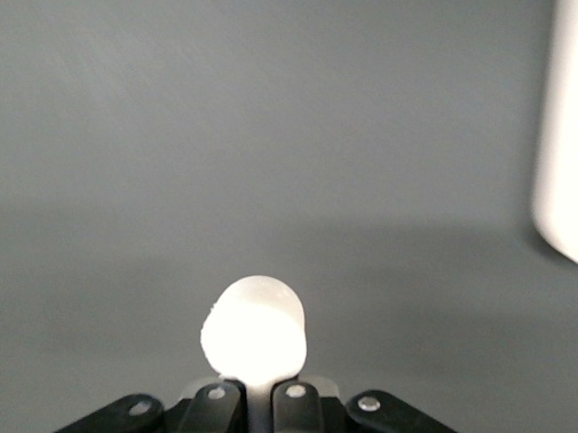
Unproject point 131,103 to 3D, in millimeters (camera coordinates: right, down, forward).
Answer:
(-98, -70, 277)

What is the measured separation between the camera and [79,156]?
28.4cm

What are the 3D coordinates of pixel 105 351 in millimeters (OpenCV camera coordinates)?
(-125, 92, 305)

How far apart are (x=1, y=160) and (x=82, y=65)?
0.082m

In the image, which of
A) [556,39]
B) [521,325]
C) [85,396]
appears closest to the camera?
[556,39]

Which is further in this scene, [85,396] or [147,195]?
[85,396]

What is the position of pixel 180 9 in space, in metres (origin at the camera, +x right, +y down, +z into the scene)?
(-0.066, -0.125, 0.266)

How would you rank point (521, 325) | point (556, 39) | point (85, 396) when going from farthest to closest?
1. point (85, 396)
2. point (521, 325)
3. point (556, 39)

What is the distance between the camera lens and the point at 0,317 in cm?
30.5

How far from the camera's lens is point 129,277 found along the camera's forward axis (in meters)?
0.296

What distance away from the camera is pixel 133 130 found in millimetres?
279

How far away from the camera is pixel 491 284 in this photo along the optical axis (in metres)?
0.285

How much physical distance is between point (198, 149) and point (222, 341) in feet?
0.568

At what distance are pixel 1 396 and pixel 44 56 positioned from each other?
0.772 feet

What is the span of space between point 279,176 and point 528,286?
0.577 ft

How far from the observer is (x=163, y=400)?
309mm

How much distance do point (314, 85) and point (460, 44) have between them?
0.298ft

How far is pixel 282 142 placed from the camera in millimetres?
276

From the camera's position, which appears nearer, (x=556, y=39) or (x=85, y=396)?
(x=556, y=39)

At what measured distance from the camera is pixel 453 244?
11.10 inches

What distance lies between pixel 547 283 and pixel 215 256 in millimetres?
216

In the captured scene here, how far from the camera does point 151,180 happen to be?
11.19 inches

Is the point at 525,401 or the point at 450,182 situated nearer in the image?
the point at 450,182
